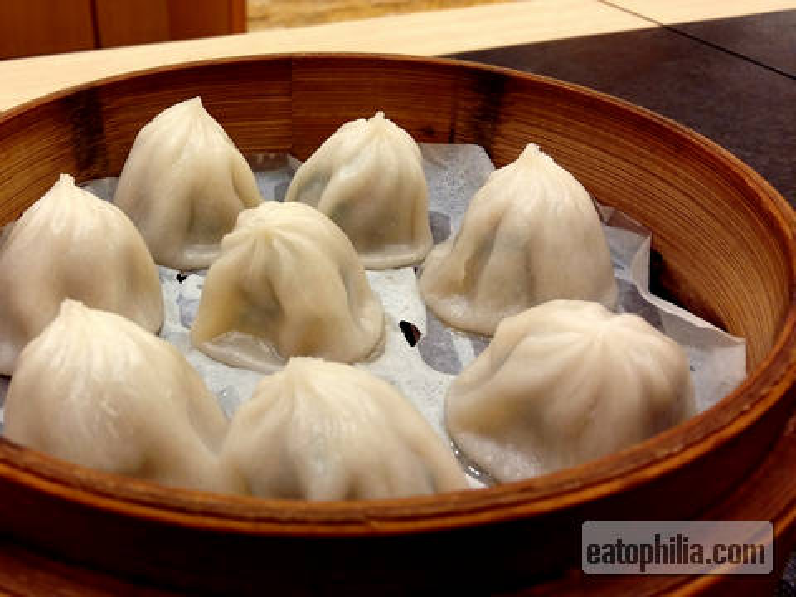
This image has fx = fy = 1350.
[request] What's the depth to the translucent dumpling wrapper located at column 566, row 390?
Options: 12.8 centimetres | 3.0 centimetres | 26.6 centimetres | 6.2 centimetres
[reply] 26.6 centimetres
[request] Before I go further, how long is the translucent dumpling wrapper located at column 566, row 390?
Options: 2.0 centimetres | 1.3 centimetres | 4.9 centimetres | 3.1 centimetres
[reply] 4.9 centimetres
